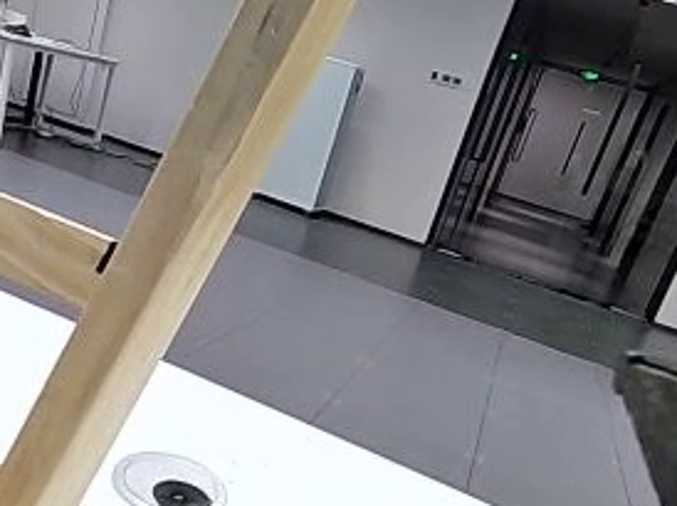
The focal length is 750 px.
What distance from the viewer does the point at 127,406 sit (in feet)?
0.785

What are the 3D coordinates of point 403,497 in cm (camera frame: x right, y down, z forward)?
(3.8, 14.2, 43.0)

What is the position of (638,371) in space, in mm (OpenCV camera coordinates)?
(33, 14, 87)

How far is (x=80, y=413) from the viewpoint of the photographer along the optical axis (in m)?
0.217

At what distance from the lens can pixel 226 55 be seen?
0.675ft

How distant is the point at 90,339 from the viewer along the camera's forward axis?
0.214 meters

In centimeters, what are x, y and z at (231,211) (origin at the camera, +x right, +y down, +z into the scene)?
(-3.3, -1.3, 22.6)

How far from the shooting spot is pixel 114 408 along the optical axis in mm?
232

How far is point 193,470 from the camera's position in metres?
0.379

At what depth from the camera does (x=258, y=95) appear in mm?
205

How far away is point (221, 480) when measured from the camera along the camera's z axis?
14.98 inches

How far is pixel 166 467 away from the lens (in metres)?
0.374
